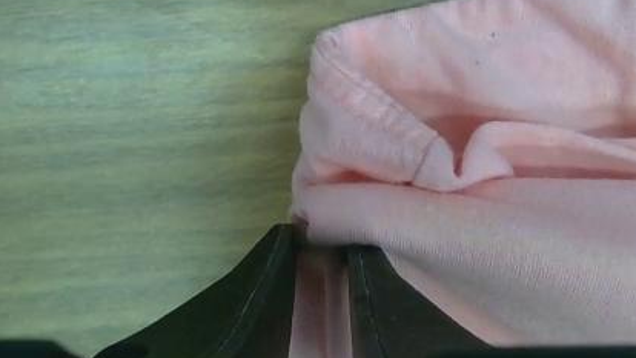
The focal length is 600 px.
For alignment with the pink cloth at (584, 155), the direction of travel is right.
